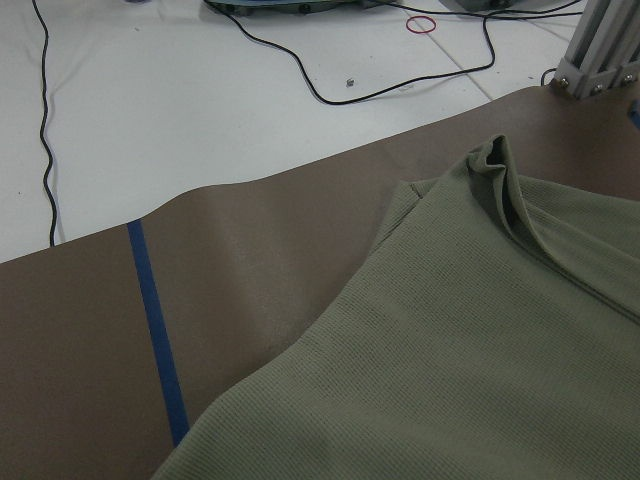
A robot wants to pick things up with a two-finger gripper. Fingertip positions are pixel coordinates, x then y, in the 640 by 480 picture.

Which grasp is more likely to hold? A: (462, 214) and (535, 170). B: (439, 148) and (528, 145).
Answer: A

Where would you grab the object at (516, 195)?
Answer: [[459, 188], [524, 179]]

